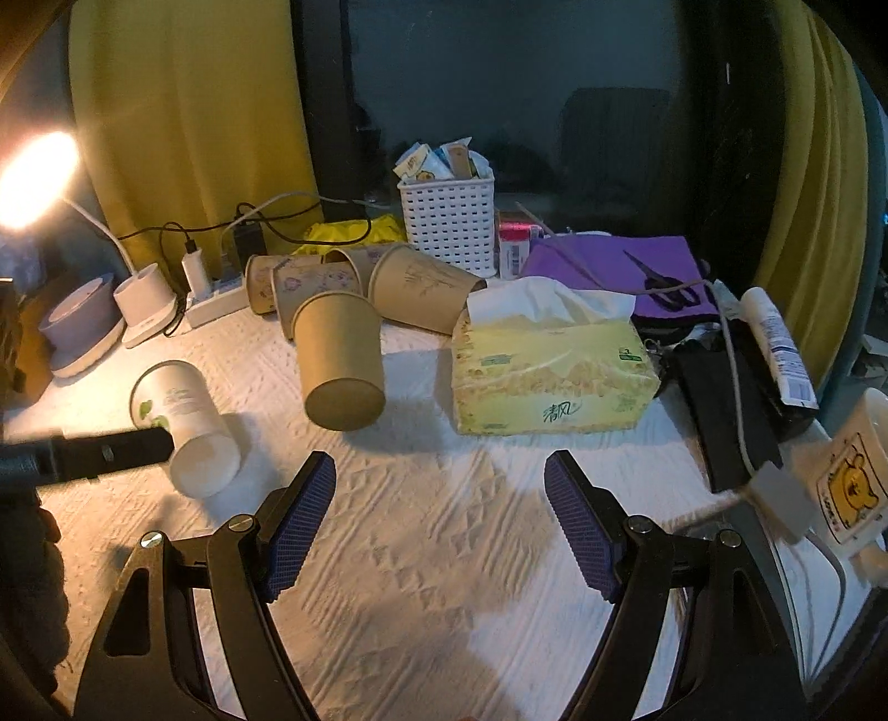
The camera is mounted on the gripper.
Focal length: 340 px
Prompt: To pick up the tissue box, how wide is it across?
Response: Just about 6.2 cm.

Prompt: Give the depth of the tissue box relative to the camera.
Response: The tissue box sits about 18.2 cm away.

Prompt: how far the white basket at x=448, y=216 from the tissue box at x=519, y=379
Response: That's roughly 22.7 cm.

